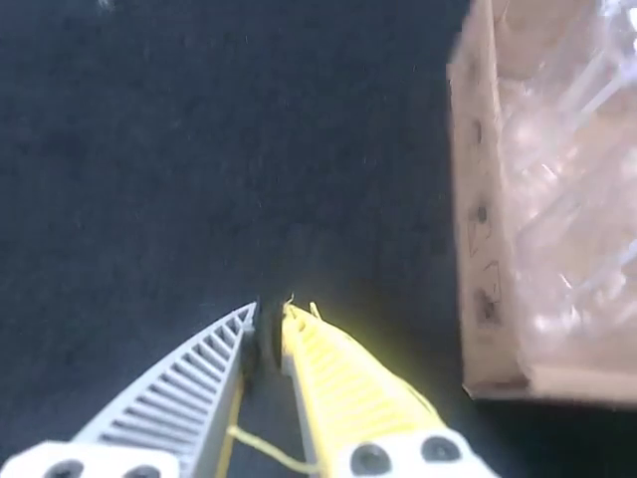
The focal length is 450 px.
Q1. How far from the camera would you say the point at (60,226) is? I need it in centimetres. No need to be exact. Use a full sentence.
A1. Seen from the camera, the point at (60,226) lies at a depth of 19 cm.

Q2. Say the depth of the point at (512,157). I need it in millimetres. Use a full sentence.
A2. The point at (512,157) lies at roughly 204 mm from the camera.

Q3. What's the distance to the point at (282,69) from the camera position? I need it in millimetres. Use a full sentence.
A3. Looking through the camera, the point at (282,69) is about 223 mm away.

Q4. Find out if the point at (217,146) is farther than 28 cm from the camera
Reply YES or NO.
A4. NO

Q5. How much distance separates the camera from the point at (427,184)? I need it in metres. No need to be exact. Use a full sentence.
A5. Along the camera's viewing axis, the point at (427,184) is 0.20 m out.

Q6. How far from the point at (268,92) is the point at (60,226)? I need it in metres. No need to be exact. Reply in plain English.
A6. Straight-line distance, the point at (60,226) to the point at (268,92): 0.11 m.

